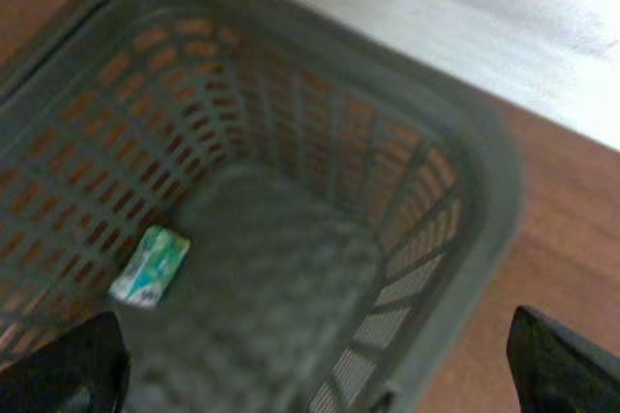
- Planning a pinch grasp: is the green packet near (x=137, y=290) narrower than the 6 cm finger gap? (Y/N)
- Y
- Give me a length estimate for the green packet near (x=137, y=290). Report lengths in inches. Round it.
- Maybe 3 in.
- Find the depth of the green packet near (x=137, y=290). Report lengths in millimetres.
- 415 mm or so.
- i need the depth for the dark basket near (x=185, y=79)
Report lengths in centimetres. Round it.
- I'd say 36 cm.
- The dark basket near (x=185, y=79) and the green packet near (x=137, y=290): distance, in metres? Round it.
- 0.21 m
